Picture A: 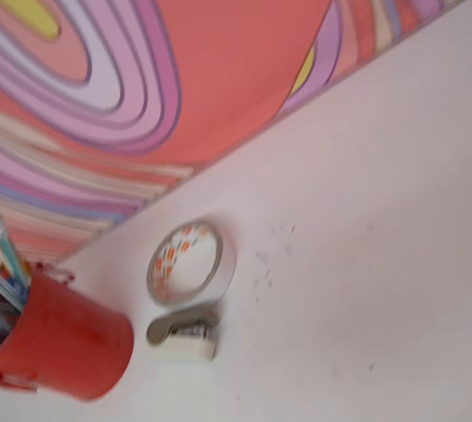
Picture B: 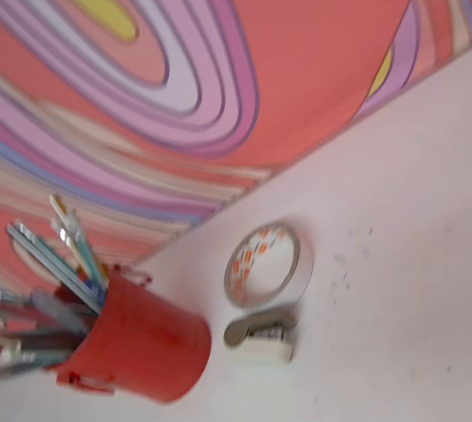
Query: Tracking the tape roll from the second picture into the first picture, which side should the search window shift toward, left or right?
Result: Left
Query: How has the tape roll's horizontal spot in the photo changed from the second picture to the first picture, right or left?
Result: Left
